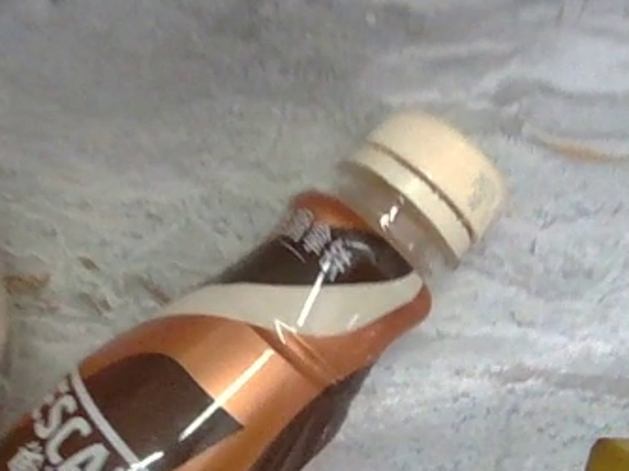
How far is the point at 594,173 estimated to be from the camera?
7.32 inches

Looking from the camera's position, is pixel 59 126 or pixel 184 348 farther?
pixel 59 126

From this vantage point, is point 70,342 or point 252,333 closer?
point 252,333

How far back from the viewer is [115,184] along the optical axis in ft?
0.564

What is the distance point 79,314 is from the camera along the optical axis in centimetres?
17.7

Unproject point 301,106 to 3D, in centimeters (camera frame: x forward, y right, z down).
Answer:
(17.4, -0.3, -3.1)

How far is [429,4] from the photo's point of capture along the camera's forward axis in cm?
17.4

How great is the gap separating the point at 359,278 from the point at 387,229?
0.037ft

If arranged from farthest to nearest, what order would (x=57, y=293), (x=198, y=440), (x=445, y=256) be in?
(x=57, y=293), (x=445, y=256), (x=198, y=440)

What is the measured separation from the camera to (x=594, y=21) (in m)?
0.179

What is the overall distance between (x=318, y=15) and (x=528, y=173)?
6.3 cm

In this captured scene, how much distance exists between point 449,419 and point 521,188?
6.0 centimetres

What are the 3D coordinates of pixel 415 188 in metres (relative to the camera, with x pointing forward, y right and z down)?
(0.148, 0.019, -0.009)

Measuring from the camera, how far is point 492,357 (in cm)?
19.1

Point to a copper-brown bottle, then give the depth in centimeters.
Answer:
[171,453], 13.1 centimeters

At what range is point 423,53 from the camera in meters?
0.176

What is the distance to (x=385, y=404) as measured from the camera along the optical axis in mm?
190

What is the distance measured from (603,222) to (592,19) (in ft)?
0.159
